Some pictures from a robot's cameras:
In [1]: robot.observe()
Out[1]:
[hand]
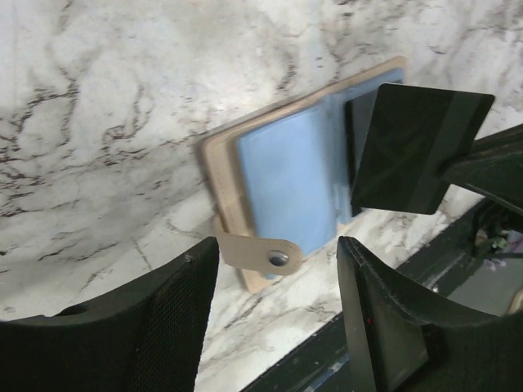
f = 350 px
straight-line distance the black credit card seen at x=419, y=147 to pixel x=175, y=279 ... 13.7 centimeters
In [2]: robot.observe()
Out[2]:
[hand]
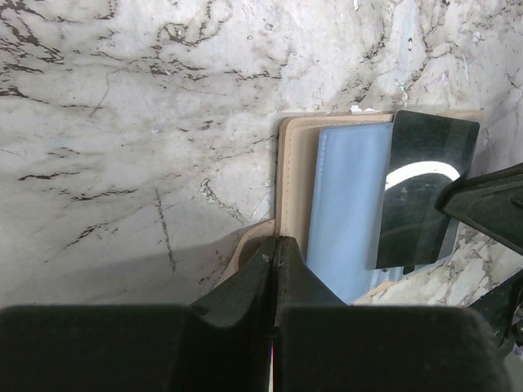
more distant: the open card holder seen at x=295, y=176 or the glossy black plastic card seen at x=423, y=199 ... the glossy black plastic card
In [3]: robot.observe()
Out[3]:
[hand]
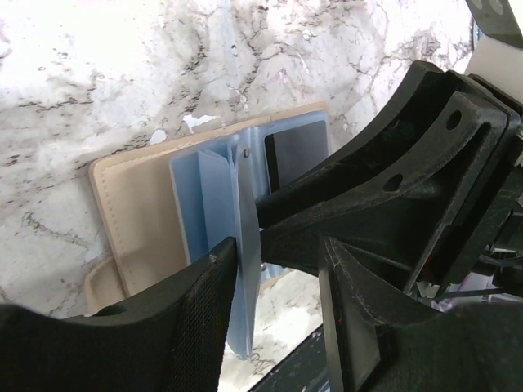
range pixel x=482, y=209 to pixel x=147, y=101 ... 14.8 centimeters
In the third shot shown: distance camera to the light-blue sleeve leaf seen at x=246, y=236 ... 15.9 centimeters
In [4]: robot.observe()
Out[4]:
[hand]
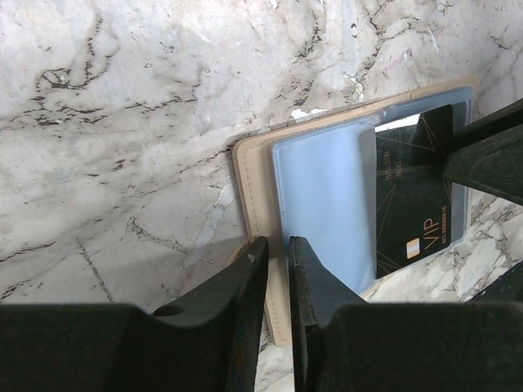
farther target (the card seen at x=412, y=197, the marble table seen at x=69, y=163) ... the card
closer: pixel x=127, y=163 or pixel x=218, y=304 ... pixel x=218, y=304
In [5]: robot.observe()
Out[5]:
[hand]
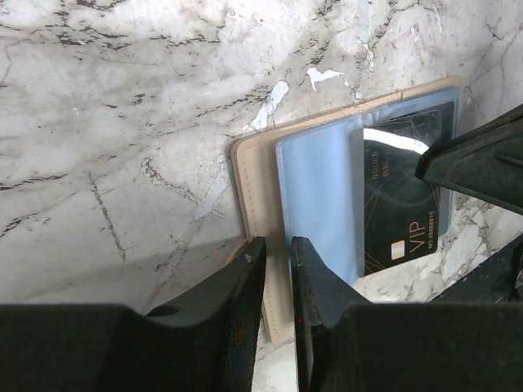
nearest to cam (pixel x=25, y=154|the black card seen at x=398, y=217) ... pixel x=25, y=154
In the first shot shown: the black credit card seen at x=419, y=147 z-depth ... 17.3 centimeters
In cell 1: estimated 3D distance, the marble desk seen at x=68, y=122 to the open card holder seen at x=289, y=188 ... 11.1 centimeters
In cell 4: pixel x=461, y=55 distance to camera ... 18.8 centimeters
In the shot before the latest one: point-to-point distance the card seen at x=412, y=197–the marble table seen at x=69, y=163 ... 15.5 centimeters
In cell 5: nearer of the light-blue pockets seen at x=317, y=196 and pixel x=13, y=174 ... pixel x=13, y=174
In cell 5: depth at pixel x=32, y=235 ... 10.9 centimeters
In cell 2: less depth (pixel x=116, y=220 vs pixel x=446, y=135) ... pixel x=116, y=220
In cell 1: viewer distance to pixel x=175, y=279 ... 9.8 centimeters
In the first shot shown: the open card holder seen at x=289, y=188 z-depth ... 20.3 centimeters
